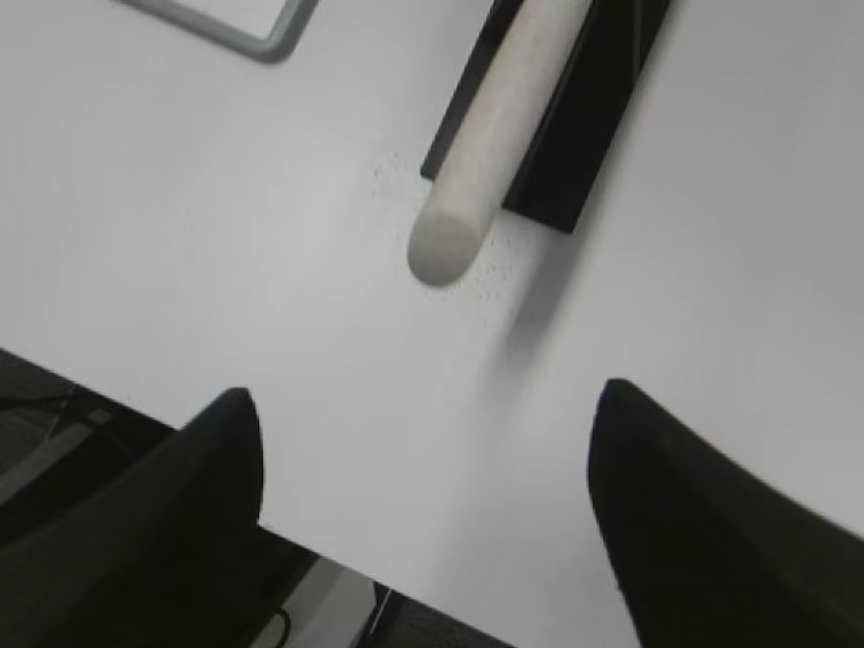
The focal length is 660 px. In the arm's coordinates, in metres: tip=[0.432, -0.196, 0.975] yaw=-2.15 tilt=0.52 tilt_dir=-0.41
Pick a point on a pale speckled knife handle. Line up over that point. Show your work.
Pale speckled knife handle: at (517, 88)
Spot straight below the gripper: (458, 389)
Error right in the picture ≈ 0.020 m
Error up in the picture ≈ 0.084 m
Picture right, in the arm's axes = (cos(yaw), sin(yaw)) = (cos(-2.15), sin(-2.15)) = (-0.547, -0.837)
Picture up, in the arm's axes = (-sin(yaw), cos(yaw)) = (0.837, -0.547)
Move = error right × picture right + error up × picture up = 0.020 × (-0.547, -0.837) + 0.084 × (0.837, -0.547) = (0.059, -0.063) m
Target = tip + move = (0.432, -0.196) + (0.059, -0.063) = (0.491, -0.259) m
Length of the move = √(0.059² + (-0.063)²) = 0.086 m
Lined up before the move (within 0.02 m)? 0.086 ≥ 0.02, so no
